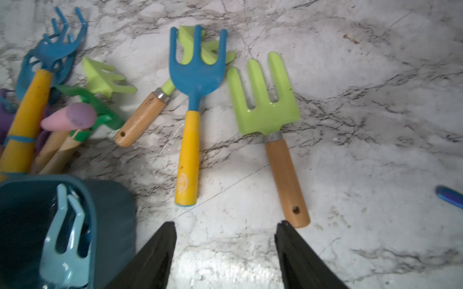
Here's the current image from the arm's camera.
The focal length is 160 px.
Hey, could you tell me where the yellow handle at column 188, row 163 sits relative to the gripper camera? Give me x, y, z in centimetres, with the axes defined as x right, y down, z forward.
(-4.1, 2.4, 18.3)
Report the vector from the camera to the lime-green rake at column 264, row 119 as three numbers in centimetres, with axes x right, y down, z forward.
(4.5, -2.2, 18.9)
